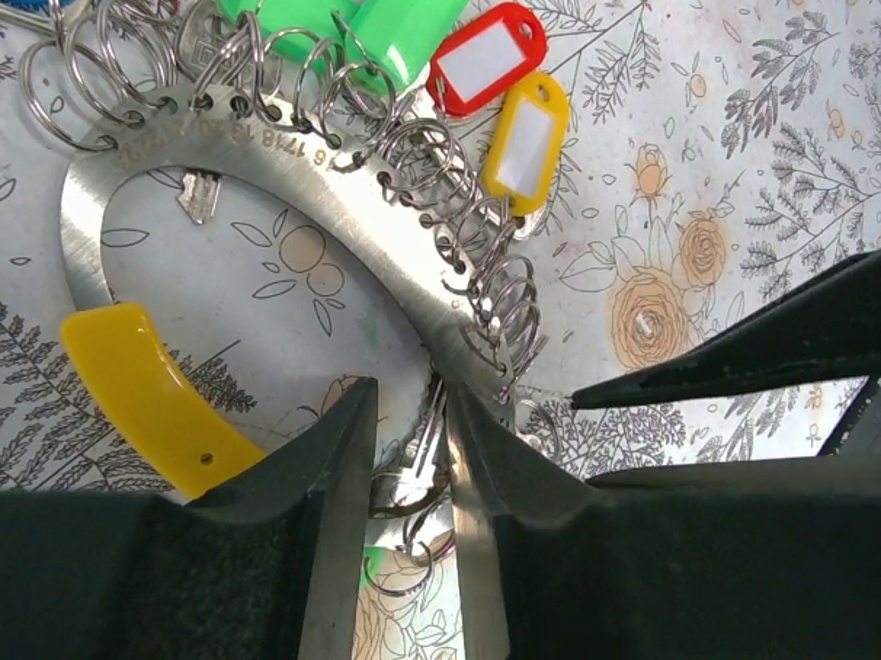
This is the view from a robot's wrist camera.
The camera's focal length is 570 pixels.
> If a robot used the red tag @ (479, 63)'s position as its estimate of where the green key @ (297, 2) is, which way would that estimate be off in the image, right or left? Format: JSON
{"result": "right"}
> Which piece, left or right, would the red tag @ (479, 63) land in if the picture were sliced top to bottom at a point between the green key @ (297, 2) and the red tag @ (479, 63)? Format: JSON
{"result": "right"}
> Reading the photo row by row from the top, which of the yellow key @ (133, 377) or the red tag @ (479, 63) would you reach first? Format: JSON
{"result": "the red tag"}
